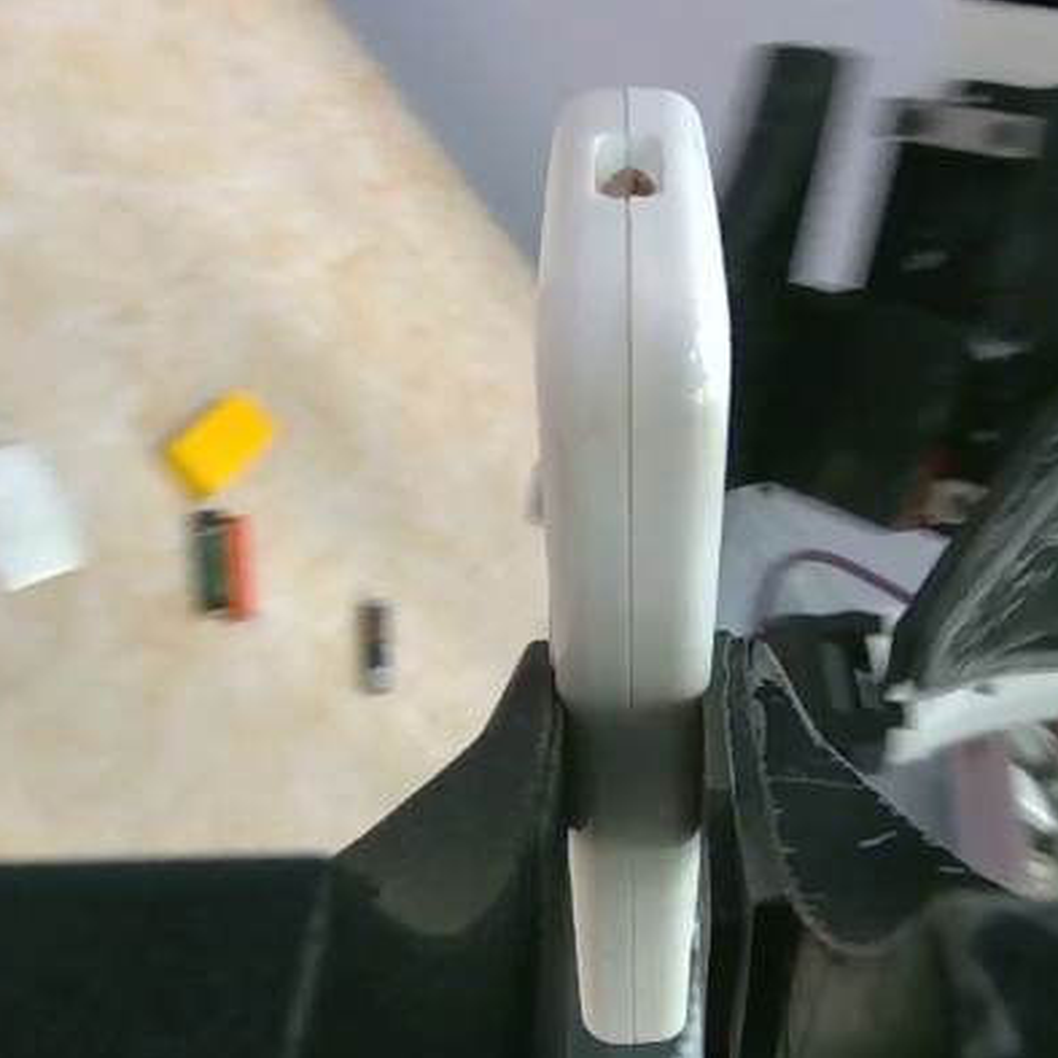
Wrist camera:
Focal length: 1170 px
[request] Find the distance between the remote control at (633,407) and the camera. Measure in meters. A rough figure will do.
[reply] It's roughly 0.10 meters from the lens.
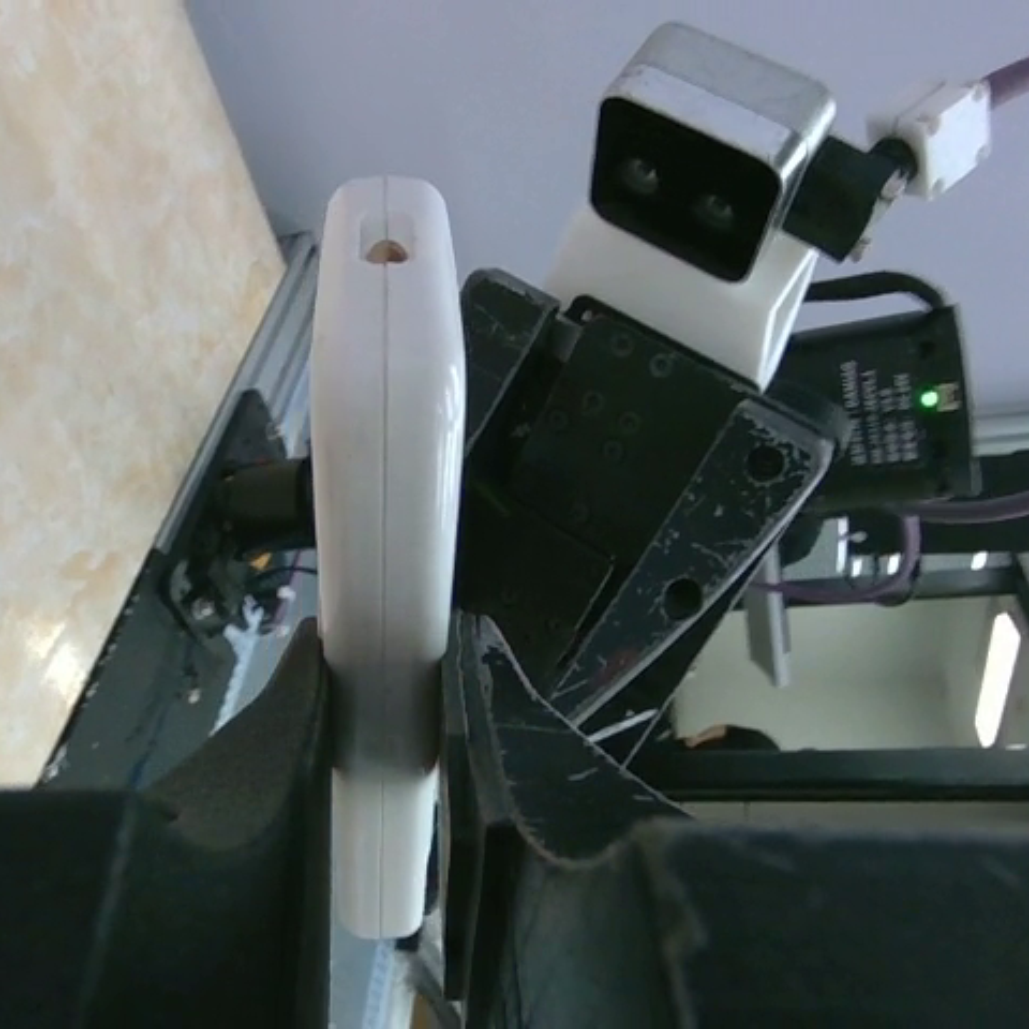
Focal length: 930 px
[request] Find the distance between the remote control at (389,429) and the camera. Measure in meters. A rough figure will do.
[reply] It's roughly 0.10 meters from the lens.
